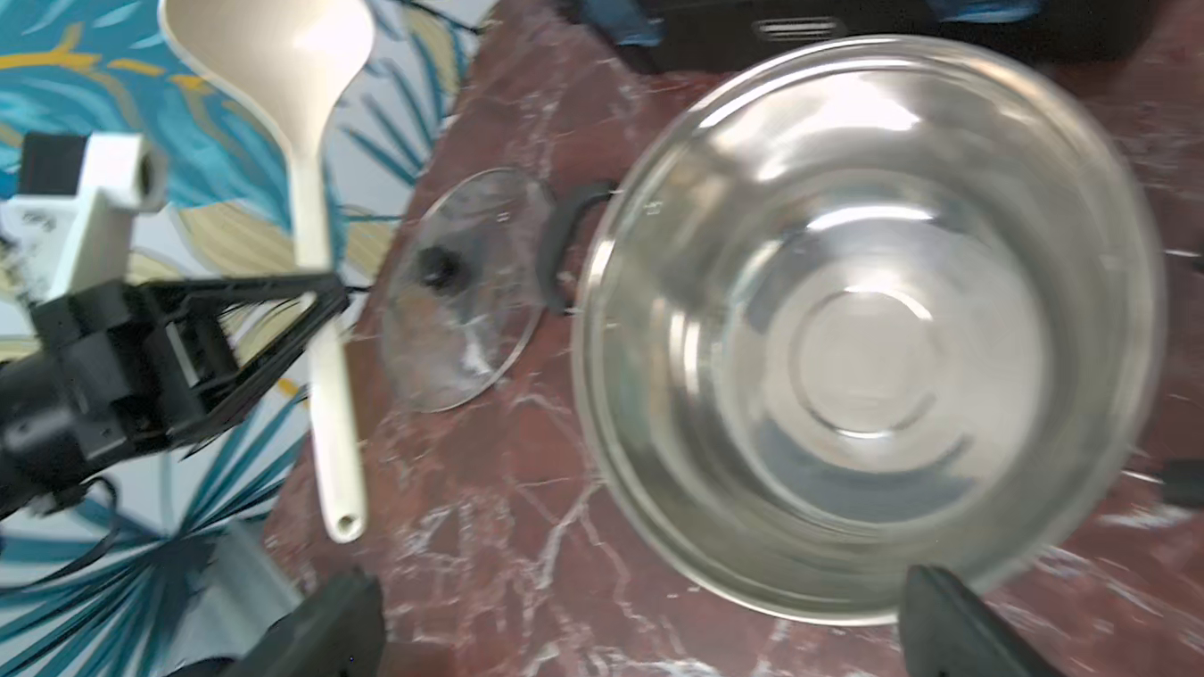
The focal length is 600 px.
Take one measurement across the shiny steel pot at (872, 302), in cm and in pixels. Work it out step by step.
Real span ≈ 25.4 cm
Edges: (582, 420), (1156, 234)
Apparent span = √((1156 − 582)² + (420 − 234)²) = 603 px
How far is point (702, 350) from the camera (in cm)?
41.2
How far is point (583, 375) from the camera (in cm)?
33.2
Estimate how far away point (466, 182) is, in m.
0.684
